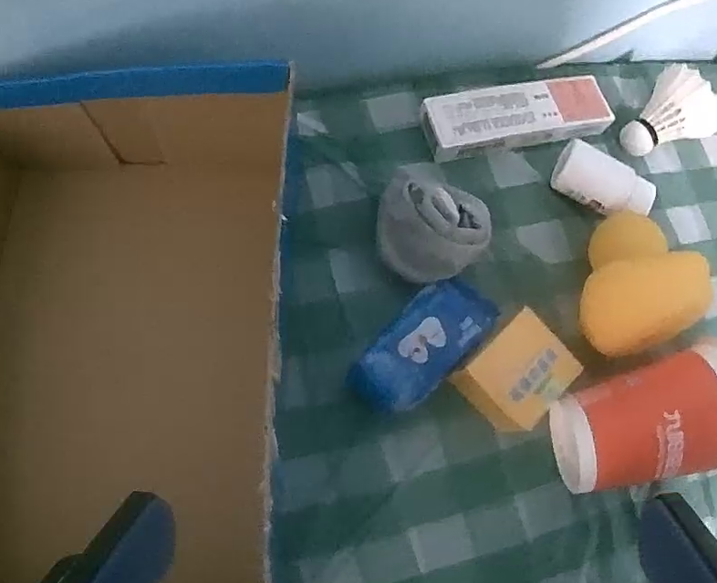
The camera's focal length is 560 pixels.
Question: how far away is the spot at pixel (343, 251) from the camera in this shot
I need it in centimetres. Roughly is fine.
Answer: 36 centimetres.

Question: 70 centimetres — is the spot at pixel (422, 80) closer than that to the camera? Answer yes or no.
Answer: yes

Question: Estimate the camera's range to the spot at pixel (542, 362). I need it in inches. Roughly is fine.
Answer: 11 inches, roughly.

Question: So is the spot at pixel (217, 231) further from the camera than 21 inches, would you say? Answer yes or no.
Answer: no

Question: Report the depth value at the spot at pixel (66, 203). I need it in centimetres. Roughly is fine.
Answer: Around 35 centimetres.

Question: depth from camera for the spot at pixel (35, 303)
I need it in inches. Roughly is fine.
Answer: That's 13 inches.

